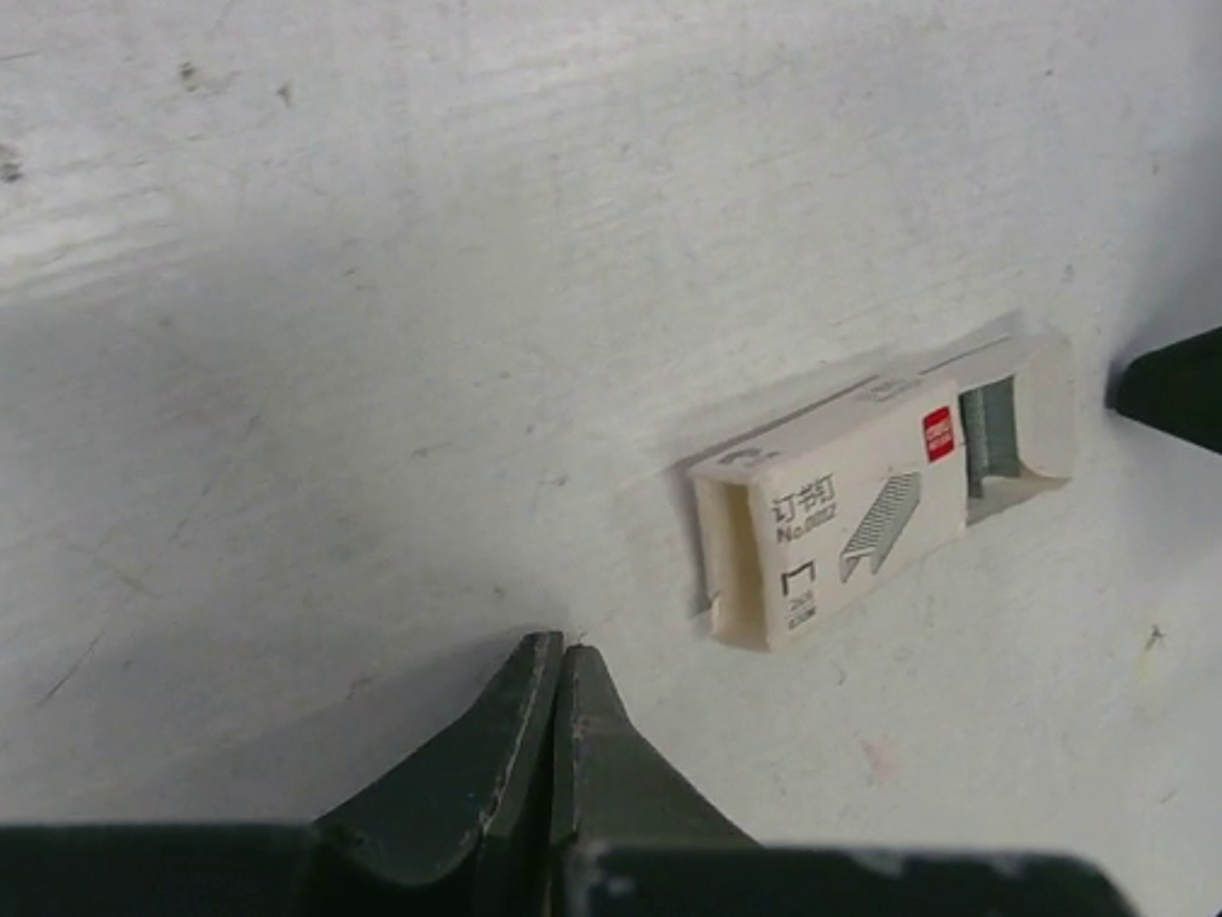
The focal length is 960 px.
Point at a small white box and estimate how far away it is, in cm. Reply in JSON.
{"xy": [821, 506], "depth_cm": 14.9}
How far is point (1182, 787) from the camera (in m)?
0.264
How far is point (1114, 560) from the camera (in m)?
0.229
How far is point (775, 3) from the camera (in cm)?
15.5
